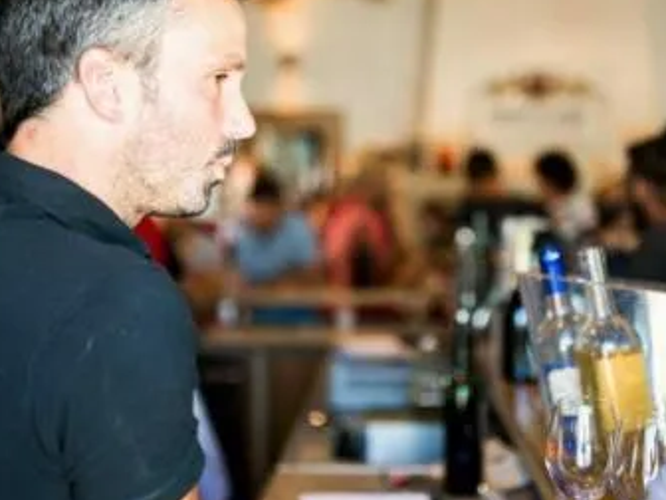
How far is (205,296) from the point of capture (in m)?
6.45

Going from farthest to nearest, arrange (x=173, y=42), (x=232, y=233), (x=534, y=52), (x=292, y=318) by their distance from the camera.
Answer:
(x=534, y=52)
(x=232, y=233)
(x=292, y=318)
(x=173, y=42)

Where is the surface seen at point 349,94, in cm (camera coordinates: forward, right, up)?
(1106, 15, 136)

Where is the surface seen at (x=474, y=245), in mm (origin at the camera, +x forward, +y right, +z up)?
(4104, 458, 16)

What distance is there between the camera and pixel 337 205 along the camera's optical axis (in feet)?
26.8

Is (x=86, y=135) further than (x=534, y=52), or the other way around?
(x=534, y=52)

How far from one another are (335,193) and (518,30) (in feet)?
7.20

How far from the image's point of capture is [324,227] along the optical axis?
8.38 metres

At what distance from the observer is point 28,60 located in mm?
1362

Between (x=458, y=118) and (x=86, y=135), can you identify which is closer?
(x=86, y=135)

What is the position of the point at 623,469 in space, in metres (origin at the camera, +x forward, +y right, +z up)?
(1.55, 0.35, -0.27)

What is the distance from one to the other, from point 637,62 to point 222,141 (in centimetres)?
976

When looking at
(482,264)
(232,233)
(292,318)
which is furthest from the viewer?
(232,233)

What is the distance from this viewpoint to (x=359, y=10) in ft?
36.4

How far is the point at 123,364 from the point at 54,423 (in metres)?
0.09

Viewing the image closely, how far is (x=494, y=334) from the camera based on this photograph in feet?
13.6

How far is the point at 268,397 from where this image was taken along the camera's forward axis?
5.58 metres

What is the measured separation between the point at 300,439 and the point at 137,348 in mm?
1868

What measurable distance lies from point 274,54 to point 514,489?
29.2 feet

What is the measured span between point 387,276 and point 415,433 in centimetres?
529

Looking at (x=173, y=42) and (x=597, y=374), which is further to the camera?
(x=597, y=374)

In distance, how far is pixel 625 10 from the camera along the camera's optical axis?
35.1 feet

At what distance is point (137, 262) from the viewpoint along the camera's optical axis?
1249 mm
